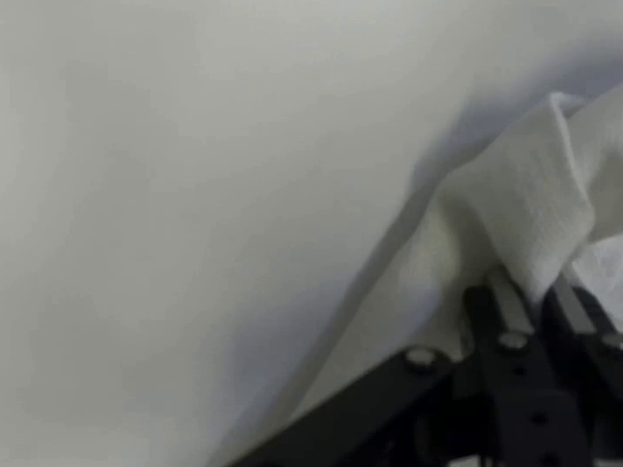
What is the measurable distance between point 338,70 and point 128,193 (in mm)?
64

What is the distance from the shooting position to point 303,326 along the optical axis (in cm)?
18.1

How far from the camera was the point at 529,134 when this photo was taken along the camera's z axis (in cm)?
14.8

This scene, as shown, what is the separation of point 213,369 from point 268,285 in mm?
29

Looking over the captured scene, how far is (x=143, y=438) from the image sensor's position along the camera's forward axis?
0.192 metres

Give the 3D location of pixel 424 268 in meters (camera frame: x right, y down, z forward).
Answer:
(0.029, 0.009, 0.162)

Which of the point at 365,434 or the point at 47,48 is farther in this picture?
the point at 47,48

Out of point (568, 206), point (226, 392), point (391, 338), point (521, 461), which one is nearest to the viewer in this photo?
point (521, 461)

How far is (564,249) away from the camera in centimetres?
14.5

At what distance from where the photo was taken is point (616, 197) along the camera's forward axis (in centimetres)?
14.8

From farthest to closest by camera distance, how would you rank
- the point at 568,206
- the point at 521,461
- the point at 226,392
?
the point at 226,392 > the point at 568,206 > the point at 521,461

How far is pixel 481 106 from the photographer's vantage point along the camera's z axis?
0.539 ft

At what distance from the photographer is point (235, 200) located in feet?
0.576

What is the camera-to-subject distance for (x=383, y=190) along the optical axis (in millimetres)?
171

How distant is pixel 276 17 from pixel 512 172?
7.1 centimetres

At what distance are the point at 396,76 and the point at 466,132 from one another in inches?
0.91

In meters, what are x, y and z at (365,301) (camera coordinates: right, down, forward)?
(0.014, 0.018, 0.169)

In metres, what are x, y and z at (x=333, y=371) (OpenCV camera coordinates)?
(0.006, 0.037, 0.172)

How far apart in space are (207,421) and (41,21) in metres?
0.113

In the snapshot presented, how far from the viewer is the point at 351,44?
0.165 metres

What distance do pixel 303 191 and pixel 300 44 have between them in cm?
3.8

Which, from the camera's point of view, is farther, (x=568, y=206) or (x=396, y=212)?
(x=396, y=212)

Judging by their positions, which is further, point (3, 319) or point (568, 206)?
point (3, 319)
